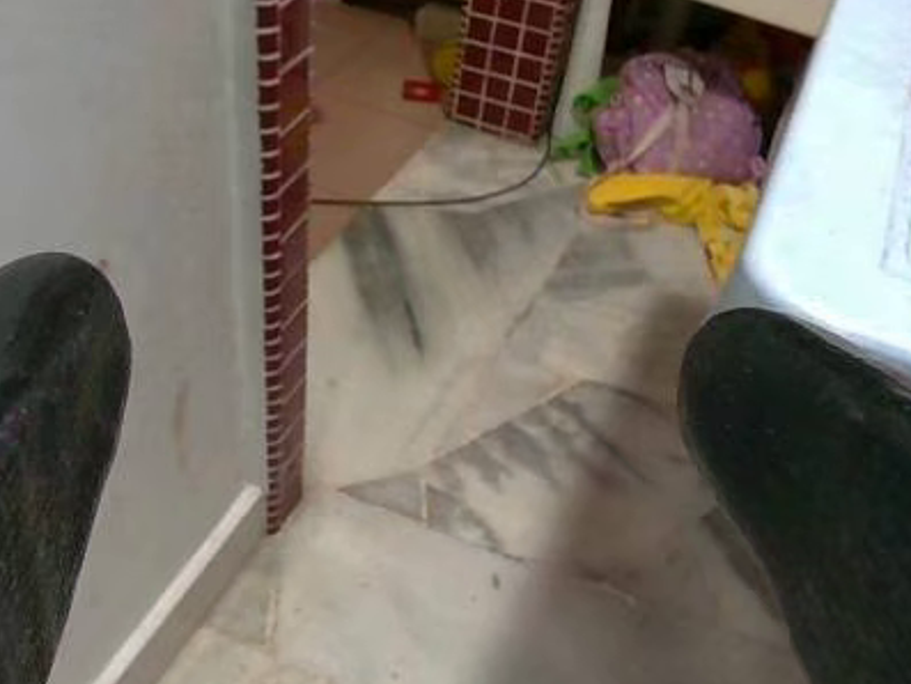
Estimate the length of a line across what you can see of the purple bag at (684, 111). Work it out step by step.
Real size ≈ 19.6 cm
Opposite edges: (678, 173), (690, 54)
Size in the image = √((690 - 678)² + (173 - 54)²) = 120 px
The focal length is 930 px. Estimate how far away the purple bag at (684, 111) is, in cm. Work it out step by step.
Distance from the camera = focal length · real size / size in the image = 930 · 19.6 / 120 = 151.9 cm
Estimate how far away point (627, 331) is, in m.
1.272
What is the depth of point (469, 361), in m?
1.213
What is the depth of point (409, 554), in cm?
99.6
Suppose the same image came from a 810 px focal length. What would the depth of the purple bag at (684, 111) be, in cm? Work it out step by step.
Distance from the camera = focal length · real size / size in the image = 810 · 19.6 / 120 = 132.3 cm
